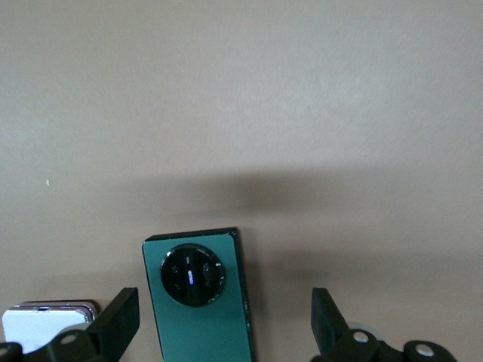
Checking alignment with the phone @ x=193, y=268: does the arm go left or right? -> For the phone @ x=193, y=268, it's left.
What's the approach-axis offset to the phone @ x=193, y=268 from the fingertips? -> Close to 4 centimeters.
